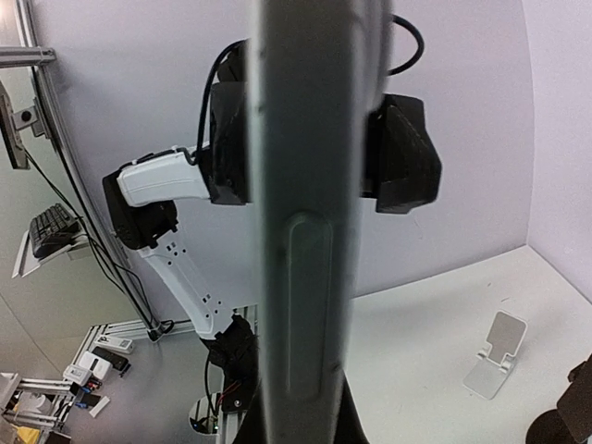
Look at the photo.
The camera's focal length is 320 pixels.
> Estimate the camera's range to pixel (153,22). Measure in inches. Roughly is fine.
About 19 in.
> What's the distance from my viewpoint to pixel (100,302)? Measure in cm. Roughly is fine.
107 cm.
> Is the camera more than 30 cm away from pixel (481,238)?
yes
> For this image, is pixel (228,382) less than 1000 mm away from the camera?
yes
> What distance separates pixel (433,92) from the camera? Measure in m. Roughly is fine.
About 0.57 m.
